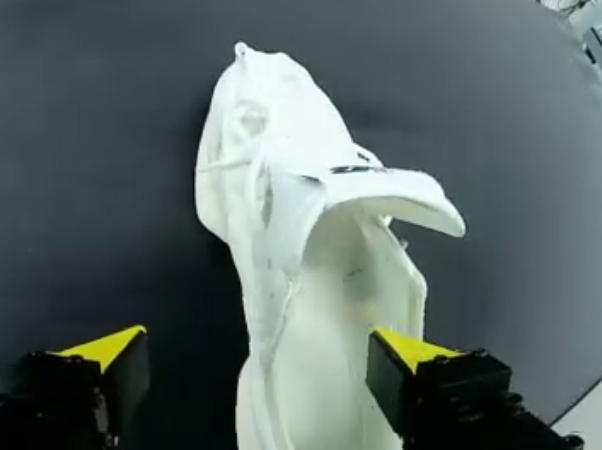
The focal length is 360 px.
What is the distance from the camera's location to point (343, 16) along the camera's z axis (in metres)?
0.328

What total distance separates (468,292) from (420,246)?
2.45 inches

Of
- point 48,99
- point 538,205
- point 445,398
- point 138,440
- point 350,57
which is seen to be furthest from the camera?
point 538,205

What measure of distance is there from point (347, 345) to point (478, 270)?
160 mm

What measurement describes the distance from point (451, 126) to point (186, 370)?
12.28 inches

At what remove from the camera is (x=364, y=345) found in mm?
198

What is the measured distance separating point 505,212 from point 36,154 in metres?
0.414

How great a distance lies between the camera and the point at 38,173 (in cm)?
20.7

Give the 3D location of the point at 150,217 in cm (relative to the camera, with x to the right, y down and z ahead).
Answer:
(-9.9, -0.4, 22.5)

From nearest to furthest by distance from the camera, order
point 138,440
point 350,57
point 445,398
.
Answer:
1. point 445,398
2. point 138,440
3. point 350,57

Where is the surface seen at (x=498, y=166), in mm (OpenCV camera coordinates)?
(208, -56, 332)

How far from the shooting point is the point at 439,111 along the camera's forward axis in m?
0.325

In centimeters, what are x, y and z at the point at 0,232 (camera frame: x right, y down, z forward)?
(-20.9, 1.0, 18.8)

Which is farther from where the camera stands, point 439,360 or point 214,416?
point 214,416

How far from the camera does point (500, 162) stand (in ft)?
1.099

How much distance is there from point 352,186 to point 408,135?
0.806 ft

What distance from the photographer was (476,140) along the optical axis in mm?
332

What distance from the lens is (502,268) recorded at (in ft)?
0.978

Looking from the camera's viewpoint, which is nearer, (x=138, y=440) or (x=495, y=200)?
(x=138, y=440)

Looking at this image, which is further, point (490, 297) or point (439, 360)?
point (490, 297)

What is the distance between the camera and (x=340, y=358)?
196 millimetres

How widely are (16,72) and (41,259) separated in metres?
0.171

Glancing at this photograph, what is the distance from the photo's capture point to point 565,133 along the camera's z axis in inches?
15.93
